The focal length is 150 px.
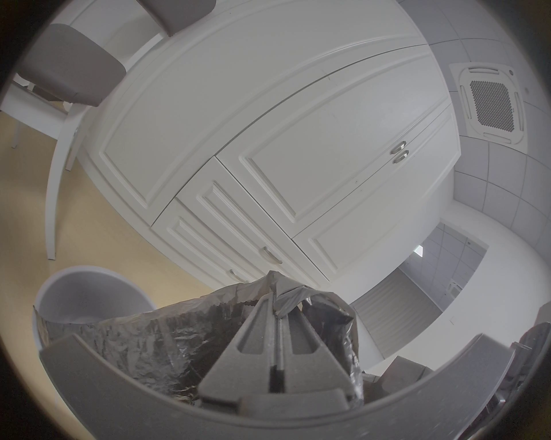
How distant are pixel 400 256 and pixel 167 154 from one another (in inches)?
103.93

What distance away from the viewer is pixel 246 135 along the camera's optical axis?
1.299 feet

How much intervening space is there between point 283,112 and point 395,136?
480 mm

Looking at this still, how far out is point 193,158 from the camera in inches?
15.59

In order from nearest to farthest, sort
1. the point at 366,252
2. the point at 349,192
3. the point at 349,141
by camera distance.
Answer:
the point at 349,141
the point at 349,192
the point at 366,252

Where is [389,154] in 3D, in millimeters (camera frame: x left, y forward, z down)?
(-473, 487, -276)

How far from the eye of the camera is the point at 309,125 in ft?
1.338

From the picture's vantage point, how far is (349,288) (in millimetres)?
1764

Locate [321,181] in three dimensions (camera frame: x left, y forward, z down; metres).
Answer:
(-0.160, 0.497, -0.137)

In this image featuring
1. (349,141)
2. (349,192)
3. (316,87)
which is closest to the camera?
(316,87)

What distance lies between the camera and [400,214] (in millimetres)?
636

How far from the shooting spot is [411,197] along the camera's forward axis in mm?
602

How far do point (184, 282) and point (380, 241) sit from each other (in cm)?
96.1

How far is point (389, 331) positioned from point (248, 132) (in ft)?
22.060

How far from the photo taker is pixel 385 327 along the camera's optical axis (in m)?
3.989

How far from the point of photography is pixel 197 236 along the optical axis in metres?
0.506

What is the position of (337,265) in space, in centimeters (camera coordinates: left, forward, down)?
(-31.3, 69.7, 22.4)

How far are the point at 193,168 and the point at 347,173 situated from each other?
0.520 metres

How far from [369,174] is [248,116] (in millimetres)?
485

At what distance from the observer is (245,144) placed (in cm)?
40.6

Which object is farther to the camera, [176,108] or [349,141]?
[349,141]

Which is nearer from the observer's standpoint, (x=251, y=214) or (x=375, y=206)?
(x=251, y=214)
